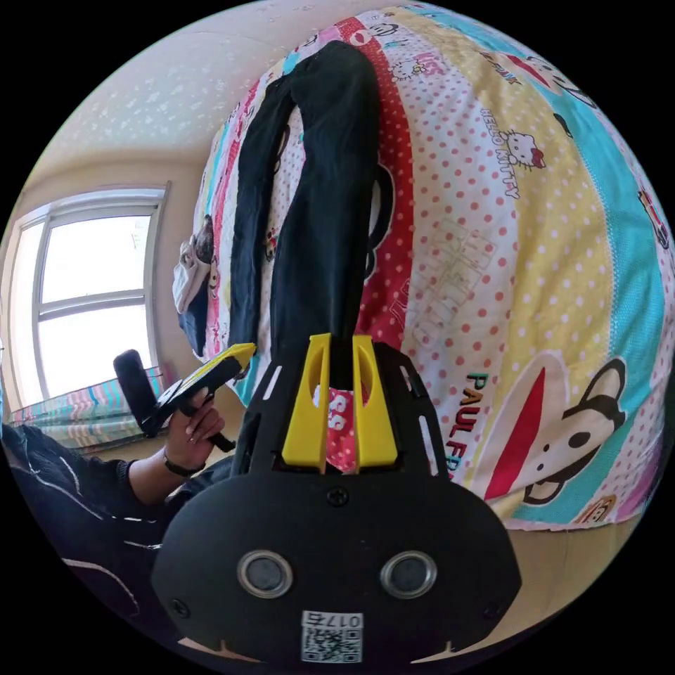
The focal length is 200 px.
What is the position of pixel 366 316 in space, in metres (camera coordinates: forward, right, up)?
(0.229, 0.034, 0.033)

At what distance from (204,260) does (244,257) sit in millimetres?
431

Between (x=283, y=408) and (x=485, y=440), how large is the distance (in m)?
0.189

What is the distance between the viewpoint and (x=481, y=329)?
14.7 centimetres

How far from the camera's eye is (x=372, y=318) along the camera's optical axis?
224 mm

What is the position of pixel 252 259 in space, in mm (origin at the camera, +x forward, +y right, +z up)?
(374, -182, 180)

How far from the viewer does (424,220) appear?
0.168m

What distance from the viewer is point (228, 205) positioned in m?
0.495

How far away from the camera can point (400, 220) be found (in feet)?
0.606

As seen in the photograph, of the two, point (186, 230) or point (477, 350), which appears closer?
point (477, 350)

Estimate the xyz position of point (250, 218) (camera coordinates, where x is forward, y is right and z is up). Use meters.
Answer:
(0.371, -0.201, 0.289)

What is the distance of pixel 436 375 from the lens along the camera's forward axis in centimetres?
17.7

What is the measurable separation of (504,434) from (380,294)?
0.195 metres

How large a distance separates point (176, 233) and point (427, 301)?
186.5cm

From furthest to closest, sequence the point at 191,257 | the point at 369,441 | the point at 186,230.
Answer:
the point at 186,230 → the point at 191,257 → the point at 369,441

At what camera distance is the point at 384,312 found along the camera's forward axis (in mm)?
214

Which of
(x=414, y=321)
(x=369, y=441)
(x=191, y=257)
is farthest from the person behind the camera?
(x=191, y=257)

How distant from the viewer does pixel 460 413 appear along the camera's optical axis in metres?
0.160

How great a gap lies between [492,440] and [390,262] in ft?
0.694

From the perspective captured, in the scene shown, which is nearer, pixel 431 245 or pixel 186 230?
pixel 431 245

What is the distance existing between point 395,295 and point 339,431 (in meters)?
0.192

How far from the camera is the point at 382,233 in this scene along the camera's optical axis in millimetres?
201
